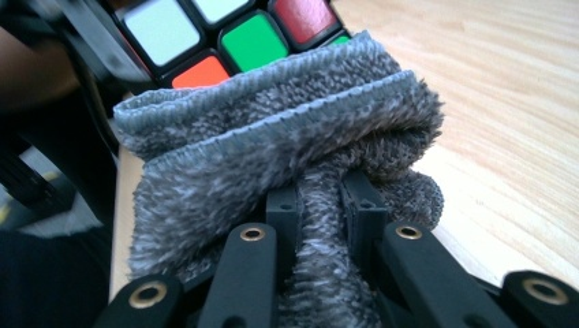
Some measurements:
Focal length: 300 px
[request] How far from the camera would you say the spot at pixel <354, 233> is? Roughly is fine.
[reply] ~76 mm
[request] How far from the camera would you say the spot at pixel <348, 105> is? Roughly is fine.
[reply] ~82 mm
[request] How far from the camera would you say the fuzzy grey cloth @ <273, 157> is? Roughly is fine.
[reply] ~79 mm
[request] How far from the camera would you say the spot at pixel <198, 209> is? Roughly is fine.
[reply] ~78 mm
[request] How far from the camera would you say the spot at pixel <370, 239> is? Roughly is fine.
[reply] ~75 mm
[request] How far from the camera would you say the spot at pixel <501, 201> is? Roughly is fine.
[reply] ~184 mm
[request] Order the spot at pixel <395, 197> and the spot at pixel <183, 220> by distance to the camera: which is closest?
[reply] The spot at pixel <183, 220>
